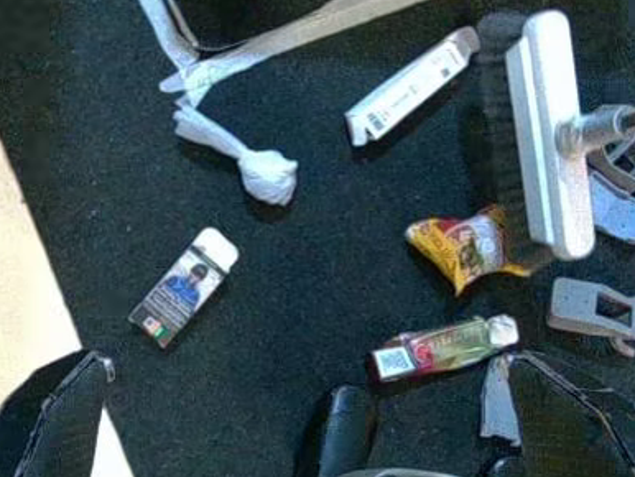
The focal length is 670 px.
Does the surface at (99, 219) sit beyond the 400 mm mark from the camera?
Yep

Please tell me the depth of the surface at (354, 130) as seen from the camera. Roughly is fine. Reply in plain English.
Its depth is about 688 mm.

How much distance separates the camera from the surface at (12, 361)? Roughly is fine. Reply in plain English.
Close to 639 mm.

